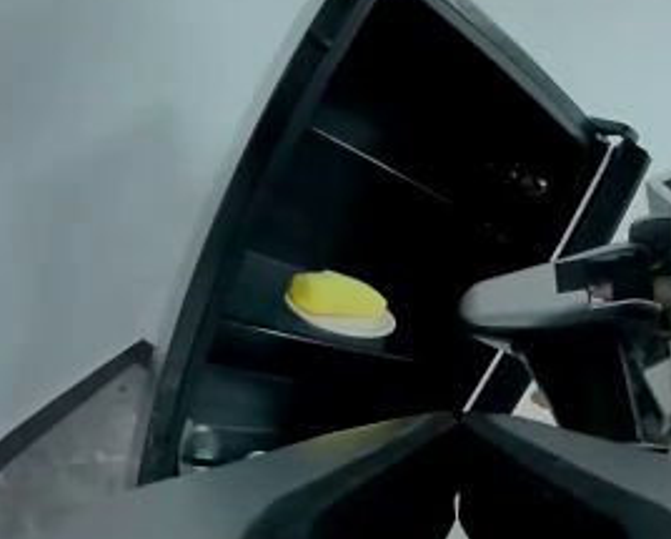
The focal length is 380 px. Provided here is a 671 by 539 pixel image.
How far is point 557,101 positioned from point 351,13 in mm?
248

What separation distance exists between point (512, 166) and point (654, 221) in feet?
1.10

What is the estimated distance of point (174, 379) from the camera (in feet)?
1.20

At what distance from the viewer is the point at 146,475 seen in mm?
405

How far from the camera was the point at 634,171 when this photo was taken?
348 millimetres

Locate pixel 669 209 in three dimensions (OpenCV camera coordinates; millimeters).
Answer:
(165, -27, 139)

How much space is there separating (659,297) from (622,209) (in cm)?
30.3

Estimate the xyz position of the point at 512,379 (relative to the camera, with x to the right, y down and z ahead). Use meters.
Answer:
(0.222, 0.151, 0.452)

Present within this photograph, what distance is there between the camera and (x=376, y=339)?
503 mm

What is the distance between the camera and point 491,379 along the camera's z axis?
46.6cm

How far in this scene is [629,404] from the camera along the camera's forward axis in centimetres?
14.9

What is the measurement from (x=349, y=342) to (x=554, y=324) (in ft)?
1.03

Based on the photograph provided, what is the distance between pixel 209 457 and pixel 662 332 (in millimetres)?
645

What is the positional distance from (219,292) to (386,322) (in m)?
0.25

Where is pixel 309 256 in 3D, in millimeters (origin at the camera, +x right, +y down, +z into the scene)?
(-44, -20, 641)

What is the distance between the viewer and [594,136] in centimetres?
37.7

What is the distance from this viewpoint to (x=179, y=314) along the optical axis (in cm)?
34.6

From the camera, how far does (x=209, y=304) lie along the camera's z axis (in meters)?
0.34
